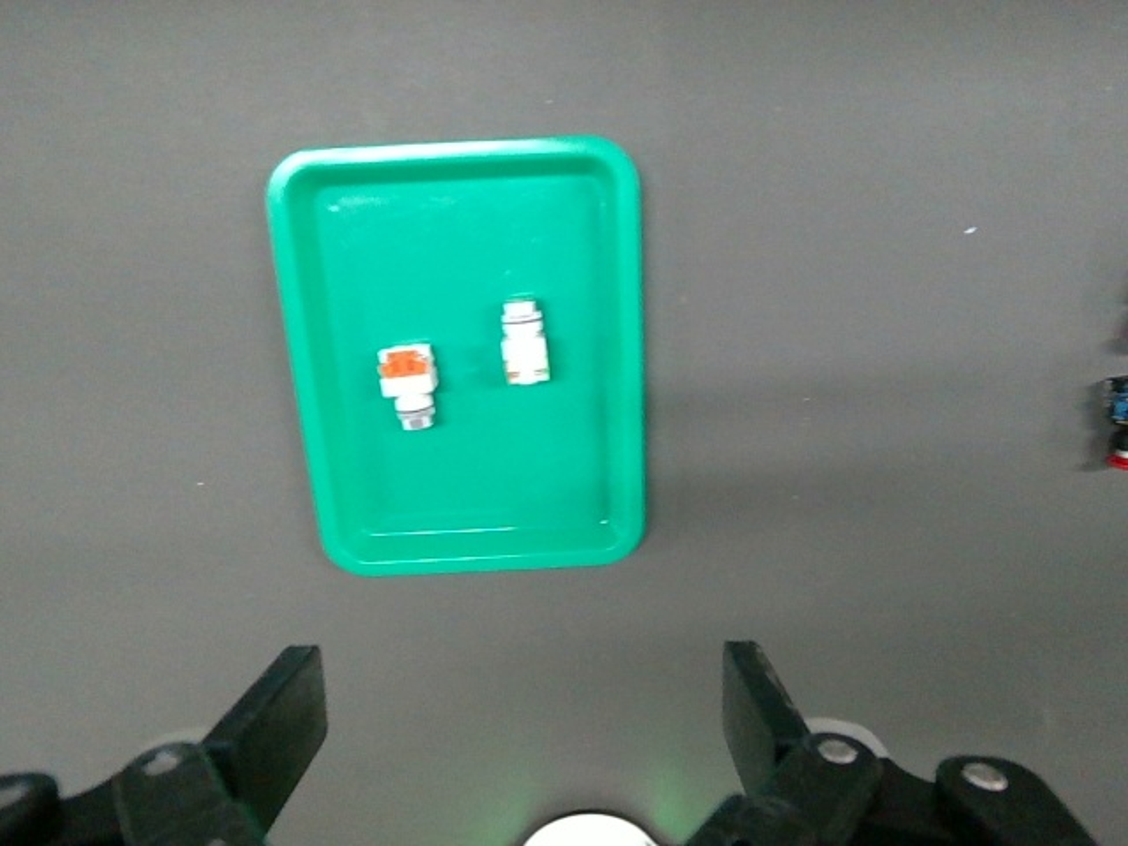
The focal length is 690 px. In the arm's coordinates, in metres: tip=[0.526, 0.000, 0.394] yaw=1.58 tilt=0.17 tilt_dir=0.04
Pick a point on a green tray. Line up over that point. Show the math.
Green tray: pixel (406, 245)
Spot straight below the gripper: (553, 381)
Offset right in the image ≈ -0.109 m
Offset up in the image ≈ 0.107 m
Image right, in the arm's axes = (cos(yaw), sin(yaw)) = (cos(1.58), sin(1.58)) = (-0.009, 1.000)
Image up, in the arm's axes = (-sin(yaw), cos(yaw)) = (-1.000, -0.009)
Move = offset right × image right + offset up × image up = -0.109 × (-0.009, 1.000) + 0.107 × (-1.000, -0.009) = (-0.106, -0.110) m
New position = tip + move = (0.526, 0.000) + (-0.106, -0.110) = (0.420, -0.110) m
Length of the move = √((-0.106)² + (-0.110)²) = 0.153 m
Lined up before the move (within 0.02 m)? 0.153 ≥ 0.02, so no
